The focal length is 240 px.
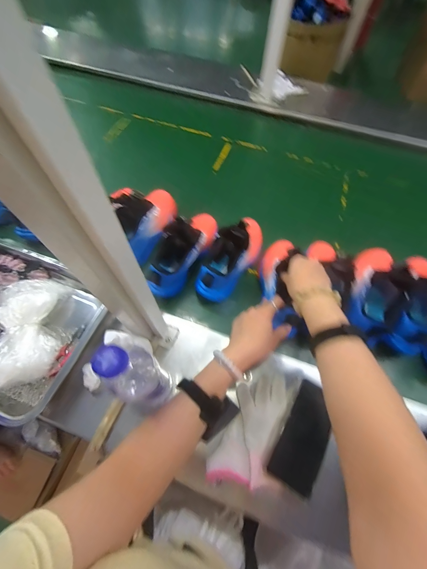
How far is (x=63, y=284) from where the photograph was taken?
47.7cm

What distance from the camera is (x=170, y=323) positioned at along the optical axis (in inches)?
18.38

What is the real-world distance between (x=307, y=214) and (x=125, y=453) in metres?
0.69

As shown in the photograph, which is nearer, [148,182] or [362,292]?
[362,292]

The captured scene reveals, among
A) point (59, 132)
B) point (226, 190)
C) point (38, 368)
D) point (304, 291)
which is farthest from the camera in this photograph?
point (226, 190)

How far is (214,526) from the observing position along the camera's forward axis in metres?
0.40

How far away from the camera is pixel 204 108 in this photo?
0.91 metres

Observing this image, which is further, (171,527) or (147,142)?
(147,142)

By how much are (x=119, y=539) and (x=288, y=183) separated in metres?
0.80

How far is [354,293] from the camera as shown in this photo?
0.47m

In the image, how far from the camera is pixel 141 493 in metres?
0.29

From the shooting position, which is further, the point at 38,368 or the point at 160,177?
the point at 160,177

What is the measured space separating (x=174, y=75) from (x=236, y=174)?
782 millimetres

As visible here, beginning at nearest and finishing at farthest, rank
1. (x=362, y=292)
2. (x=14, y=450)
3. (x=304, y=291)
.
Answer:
(x=304, y=291) → (x=362, y=292) → (x=14, y=450)

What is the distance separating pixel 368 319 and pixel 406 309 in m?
0.08

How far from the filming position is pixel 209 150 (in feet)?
3.09

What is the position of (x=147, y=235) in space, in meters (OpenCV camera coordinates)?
(-0.145, -0.108, 0.537)

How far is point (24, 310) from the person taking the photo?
0.42 metres

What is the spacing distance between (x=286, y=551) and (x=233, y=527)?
11.7 cm

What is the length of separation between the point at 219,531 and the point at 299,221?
71.4 cm

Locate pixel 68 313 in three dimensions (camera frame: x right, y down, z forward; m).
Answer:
(-0.291, 0.058, 0.488)

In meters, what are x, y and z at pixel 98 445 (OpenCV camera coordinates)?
(-0.176, 0.247, 0.371)

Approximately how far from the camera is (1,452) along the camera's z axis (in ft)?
2.49
